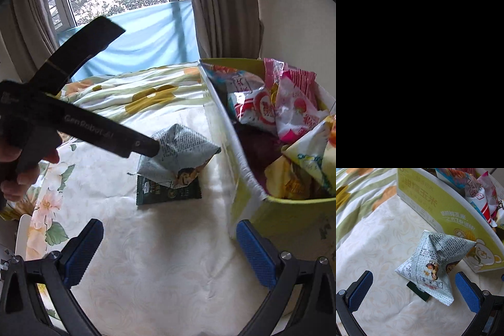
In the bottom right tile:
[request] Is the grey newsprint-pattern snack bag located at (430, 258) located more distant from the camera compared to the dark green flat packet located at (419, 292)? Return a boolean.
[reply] false
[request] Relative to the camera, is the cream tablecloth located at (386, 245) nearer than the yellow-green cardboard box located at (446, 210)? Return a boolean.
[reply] false
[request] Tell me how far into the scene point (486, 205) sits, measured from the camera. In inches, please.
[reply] Maybe 5.0 in.
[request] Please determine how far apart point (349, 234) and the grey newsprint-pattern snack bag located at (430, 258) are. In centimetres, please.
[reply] Estimated: 46.5 cm.
